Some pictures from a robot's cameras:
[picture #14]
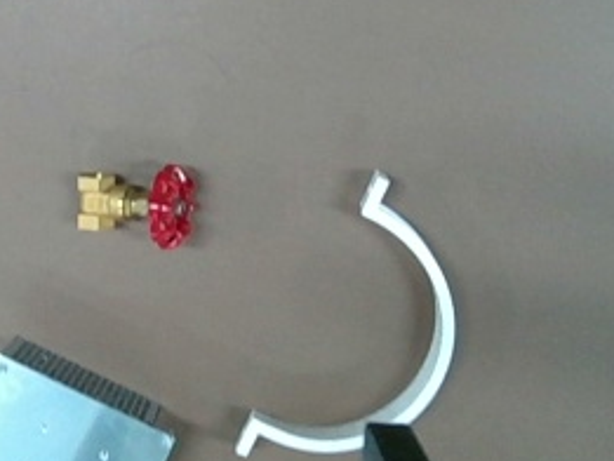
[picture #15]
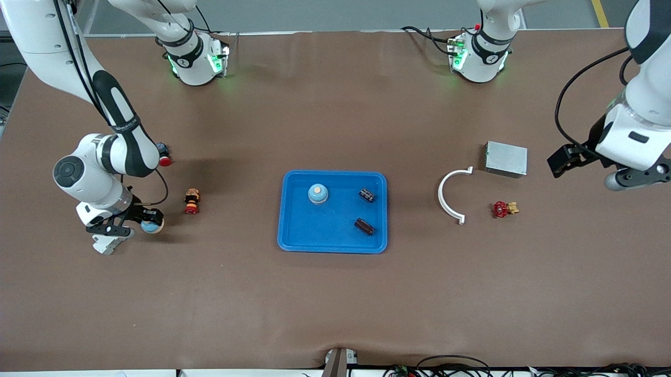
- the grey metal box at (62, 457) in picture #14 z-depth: 582mm.
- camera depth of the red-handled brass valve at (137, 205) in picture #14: 563mm.
